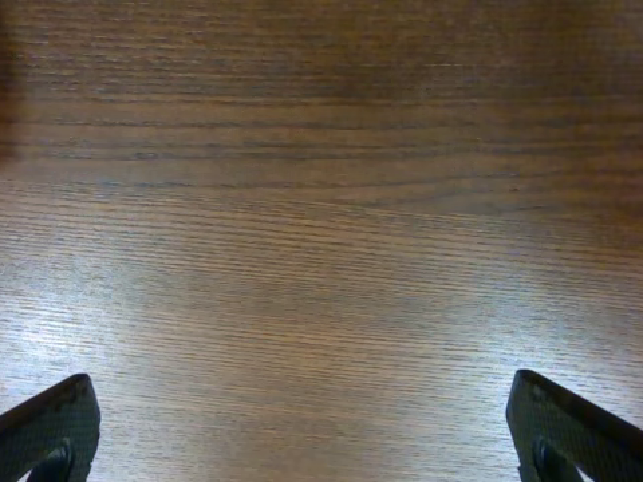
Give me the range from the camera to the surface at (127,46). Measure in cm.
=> 13.5 centimeters
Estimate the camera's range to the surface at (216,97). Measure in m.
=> 0.141 meters
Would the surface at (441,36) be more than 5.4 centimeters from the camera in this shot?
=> Yes
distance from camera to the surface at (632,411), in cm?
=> 18.4 centimeters
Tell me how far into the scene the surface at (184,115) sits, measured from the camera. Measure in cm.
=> 14.3 centimeters
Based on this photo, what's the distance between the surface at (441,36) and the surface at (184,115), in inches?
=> 3.4 inches
